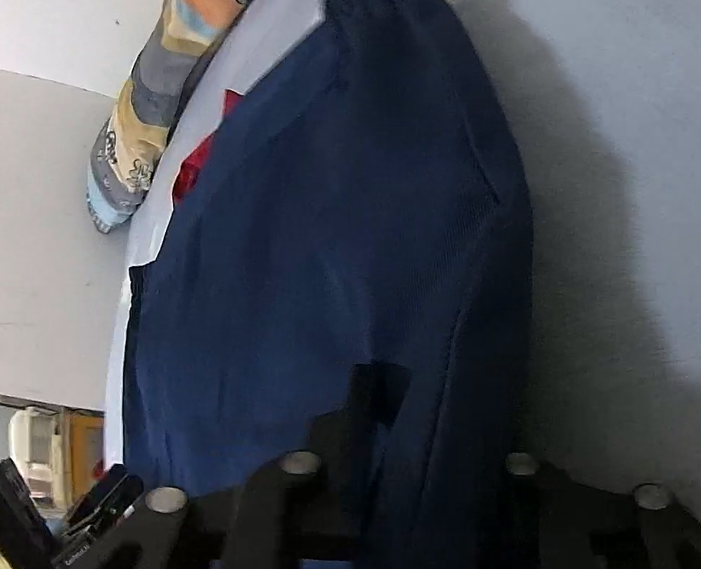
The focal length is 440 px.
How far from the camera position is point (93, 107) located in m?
1.26

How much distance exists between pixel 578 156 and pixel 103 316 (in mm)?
1344

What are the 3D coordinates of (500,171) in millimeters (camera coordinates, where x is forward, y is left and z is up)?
(110, -40, 30)

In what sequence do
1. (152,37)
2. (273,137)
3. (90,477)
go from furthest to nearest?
(90,477) > (152,37) > (273,137)

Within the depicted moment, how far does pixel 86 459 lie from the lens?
107.9 centimetres

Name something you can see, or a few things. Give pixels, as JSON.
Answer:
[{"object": "navy garment", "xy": [324, 236]}]

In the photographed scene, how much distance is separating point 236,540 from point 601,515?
0.06m

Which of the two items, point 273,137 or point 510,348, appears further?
point 273,137

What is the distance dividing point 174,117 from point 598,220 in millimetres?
839

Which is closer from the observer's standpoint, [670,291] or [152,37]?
[670,291]

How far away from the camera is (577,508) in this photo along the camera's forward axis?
6.2 centimetres

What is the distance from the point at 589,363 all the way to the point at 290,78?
0.22 metres

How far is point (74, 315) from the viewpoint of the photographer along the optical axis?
112.2cm

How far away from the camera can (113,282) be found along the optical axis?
1.21m

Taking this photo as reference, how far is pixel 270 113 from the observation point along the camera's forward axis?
0.25 metres

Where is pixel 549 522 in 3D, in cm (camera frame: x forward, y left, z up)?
(5.9, -3.1, -4.0)

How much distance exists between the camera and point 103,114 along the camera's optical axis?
1285 mm

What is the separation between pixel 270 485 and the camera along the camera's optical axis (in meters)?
0.07
